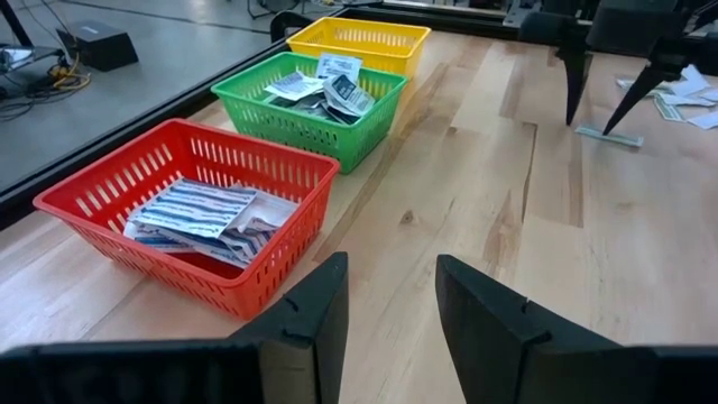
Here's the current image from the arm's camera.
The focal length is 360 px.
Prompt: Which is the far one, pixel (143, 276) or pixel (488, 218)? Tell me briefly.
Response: Pixel (488, 218) sits farther back.

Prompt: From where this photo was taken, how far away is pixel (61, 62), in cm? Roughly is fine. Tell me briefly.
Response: The camera is 263 centimetres from pixel (61, 62).

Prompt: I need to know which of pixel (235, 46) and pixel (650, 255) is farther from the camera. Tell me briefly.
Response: Pixel (235, 46), it's more distant.

